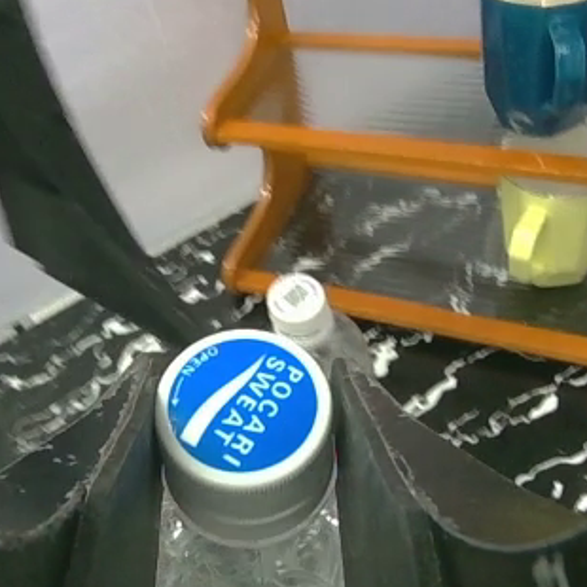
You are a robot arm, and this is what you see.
Q1. In a depth map where nearer surfaces are rendered brighter, which of the bottle at (x=303, y=319) or the white cap at (x=245, y=398) would appear darker?
A1. The bottle.

Q2. If the gripper traveled in a straight line from the camera to each object, which trip would be shorter, the bottle at (x=303, y=319) or the white cap at (x=245, y=398)?
A2. The white cap.

